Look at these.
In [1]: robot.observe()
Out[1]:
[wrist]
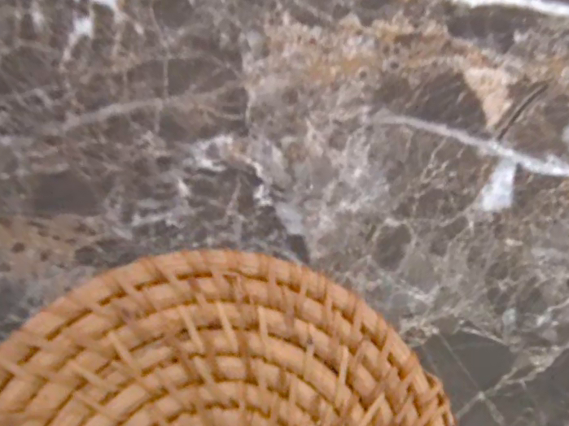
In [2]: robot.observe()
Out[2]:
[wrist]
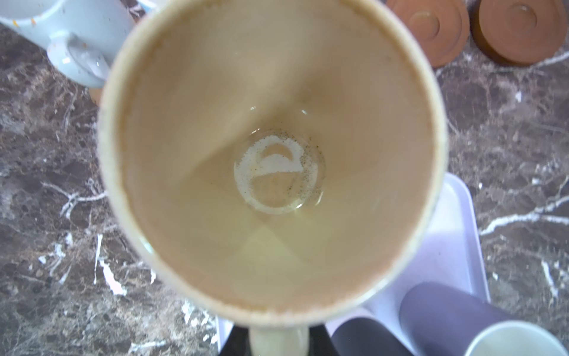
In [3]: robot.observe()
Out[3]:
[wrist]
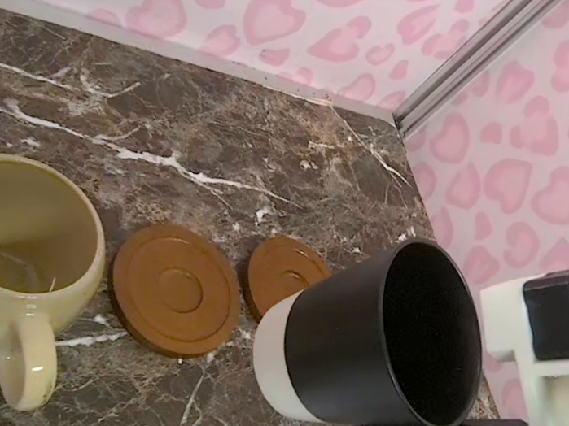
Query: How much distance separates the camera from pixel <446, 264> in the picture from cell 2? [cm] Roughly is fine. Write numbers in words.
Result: Twenty-three centimetres
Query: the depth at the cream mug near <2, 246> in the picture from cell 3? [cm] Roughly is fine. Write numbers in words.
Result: Forty-one centimetres
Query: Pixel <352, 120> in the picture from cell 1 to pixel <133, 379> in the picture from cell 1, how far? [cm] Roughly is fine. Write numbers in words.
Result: Seven centimetres
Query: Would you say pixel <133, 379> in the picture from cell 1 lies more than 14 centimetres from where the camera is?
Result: No
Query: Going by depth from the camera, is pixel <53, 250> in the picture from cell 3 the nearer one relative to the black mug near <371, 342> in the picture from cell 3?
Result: No
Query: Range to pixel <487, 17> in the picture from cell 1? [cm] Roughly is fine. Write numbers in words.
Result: Fourteen centimetres
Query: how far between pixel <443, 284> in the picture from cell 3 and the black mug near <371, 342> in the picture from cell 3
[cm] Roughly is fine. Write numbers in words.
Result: Eight centimetres
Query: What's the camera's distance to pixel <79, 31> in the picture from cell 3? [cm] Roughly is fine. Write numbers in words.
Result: Fifty-six centimetres
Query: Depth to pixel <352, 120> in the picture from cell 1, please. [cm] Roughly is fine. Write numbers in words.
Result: Thirteen centimetres
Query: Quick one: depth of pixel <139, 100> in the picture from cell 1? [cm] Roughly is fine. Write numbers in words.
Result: Thirteen centimetres
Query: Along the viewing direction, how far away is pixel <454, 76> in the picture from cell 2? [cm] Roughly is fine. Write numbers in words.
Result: Twenty-six centimetres
